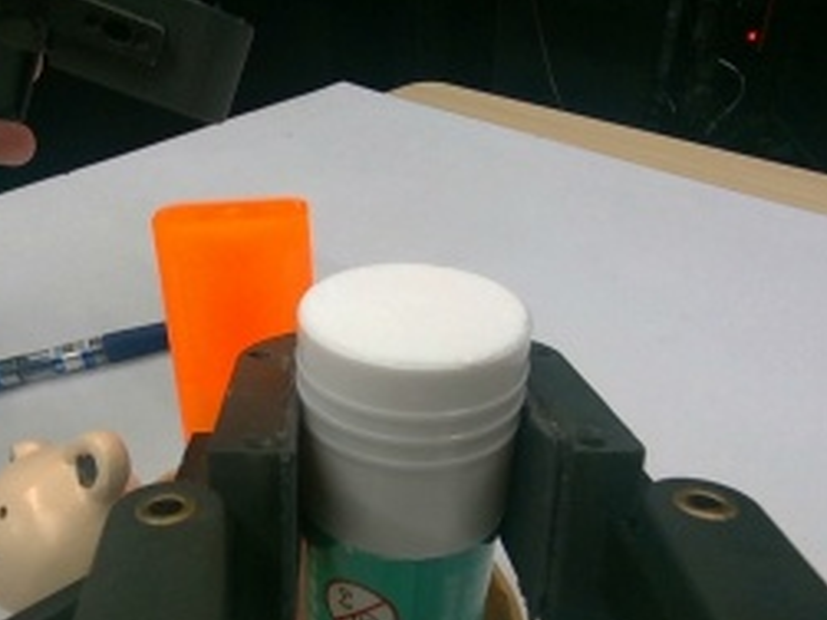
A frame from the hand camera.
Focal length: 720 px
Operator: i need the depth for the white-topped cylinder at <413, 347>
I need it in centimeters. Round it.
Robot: roughly 8cm
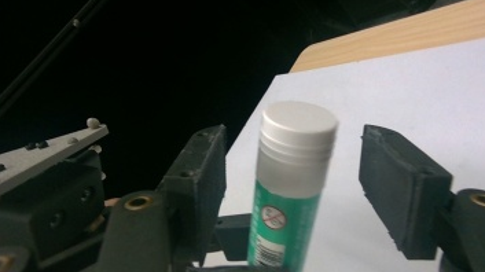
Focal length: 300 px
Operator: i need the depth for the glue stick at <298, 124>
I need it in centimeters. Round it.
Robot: roughly 10cm
